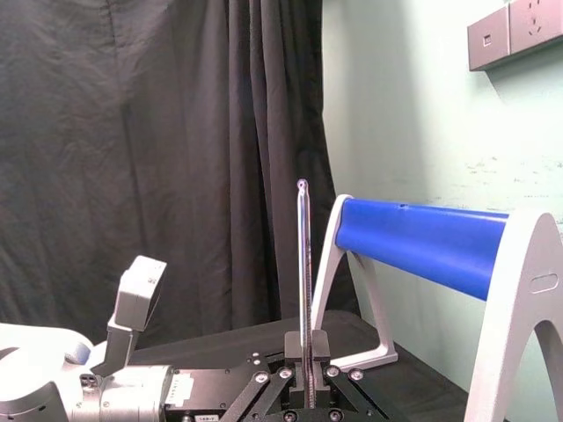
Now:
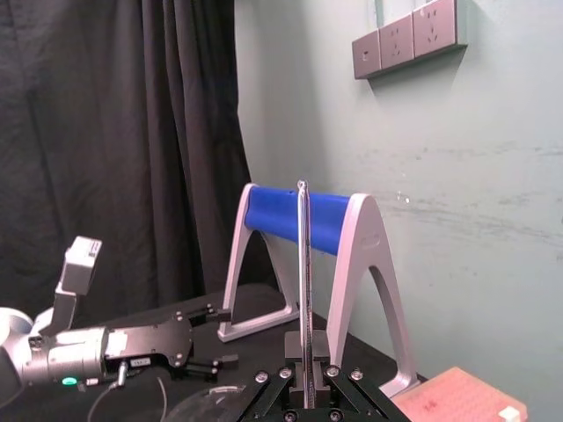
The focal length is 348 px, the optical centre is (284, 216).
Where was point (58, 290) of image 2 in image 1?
[111, 323]
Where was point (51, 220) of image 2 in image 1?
[136, 228]
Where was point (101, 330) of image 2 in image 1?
[164, 369]
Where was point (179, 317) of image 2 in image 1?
[256, 361]
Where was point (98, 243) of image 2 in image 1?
[162, 265]
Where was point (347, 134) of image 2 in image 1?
[455, 139]
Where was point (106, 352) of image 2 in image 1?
[167, 400]
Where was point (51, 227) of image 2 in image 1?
[136, 235]
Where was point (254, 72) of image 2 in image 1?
[341, 77]
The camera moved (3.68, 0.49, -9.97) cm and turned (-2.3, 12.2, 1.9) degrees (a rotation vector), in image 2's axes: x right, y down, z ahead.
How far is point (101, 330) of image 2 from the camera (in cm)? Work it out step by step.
Match in image 1: (164, 369)
Lens distortion: small
Without the rotation = (164, 369) rotated by (2.3, -12.2, -1.9) degrees = (82, 373)
Shift in y = 373 − 330 = 43 px
Pixels from centre = 373 − 216 = 157 px
Depth = (focal length × move down − pixels from centre × move ahead) ÷ shift = (348 × 0.49 − 157 × (-9.97)) ÷ 43 = (170.52 − (-1565.29)) ÷ 43 = 1735.81 ÷ 43 = 40.4 cm
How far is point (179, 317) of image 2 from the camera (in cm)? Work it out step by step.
Match in image 1: (256, 361)
Lens distortion: small
Without the rotation = (256, 361) rotated by (2.3, -12.2, -1.9) degrees = (185, 352)
Shift in y = 352 − 317 = 35 px
Pixels from centre = 352 − 216 = 136 px
Depth = (focal length × move down − pixels from centre × move ahead) ÷ shift = (348 × 0.49 − 136 × (-9.97)) ÷ 35 = (170.52 − (-1355.92)) ÷ 35 = 1526.44 ÷ 35 = 43.6 cm
